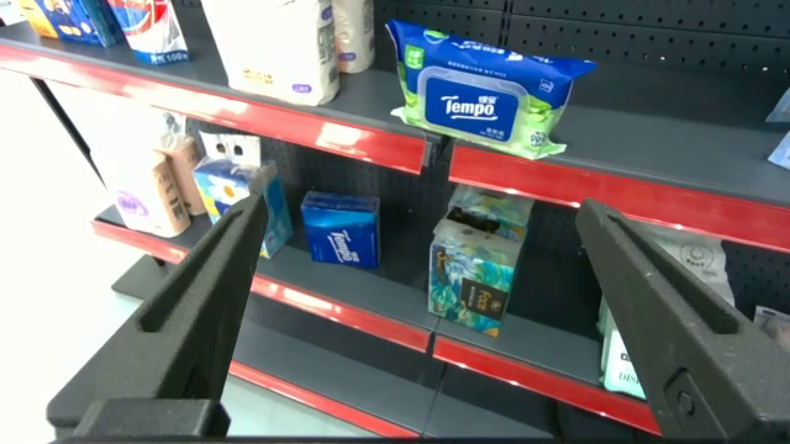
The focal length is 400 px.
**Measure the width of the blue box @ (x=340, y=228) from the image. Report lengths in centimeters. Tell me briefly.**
15.5cm, roughly.

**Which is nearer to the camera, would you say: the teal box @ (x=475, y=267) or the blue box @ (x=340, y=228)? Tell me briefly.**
The teal box is in front.

